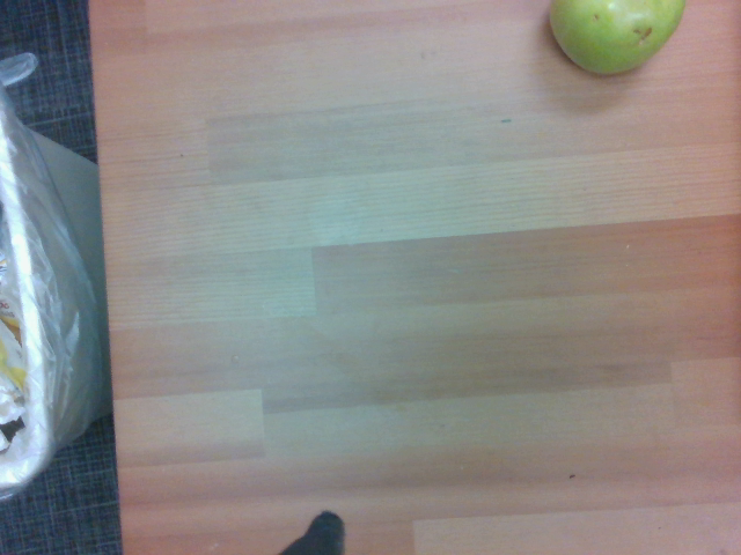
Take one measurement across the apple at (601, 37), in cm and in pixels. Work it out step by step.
True span ≈ 6.0 cm
Endpoints: (556, 37), (668, 37)
Span in pixels = 668 − 556 = 112 px
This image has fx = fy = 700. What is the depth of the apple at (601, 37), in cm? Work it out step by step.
Depth = focal length × true span ÷ span in pixels = 700 × 6.0 ÷ 112 = 37.5 cm
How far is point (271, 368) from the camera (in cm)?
43.6
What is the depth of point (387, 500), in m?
0.431
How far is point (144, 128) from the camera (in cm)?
44.5
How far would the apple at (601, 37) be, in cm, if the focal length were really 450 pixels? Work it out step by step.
Depth = focal length × true span ÷ span in pixels = 450 × 6.0 ÷ 112 = 24.1 cm
